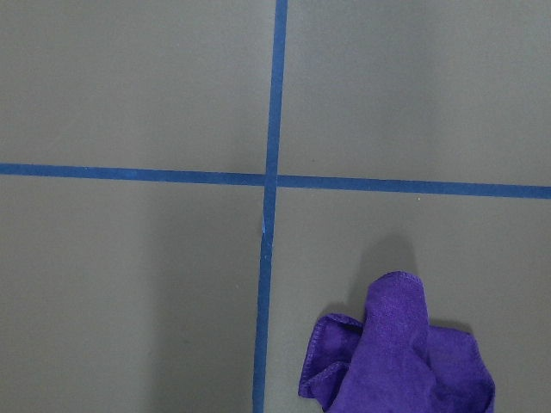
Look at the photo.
Estimate the true distance between the spot at (x=467, y=379) and the spot at (x=297, y=276). Use cm.
15.3
Camera-to-spot at (x=465, y=108) range in cm?
32.4
How far does the camera sit from the spot at (x=279, y=83) in cm?
33.6
Looking at this photo, what's the depth of the spot at (x=145, y=346) in cm?
33.7
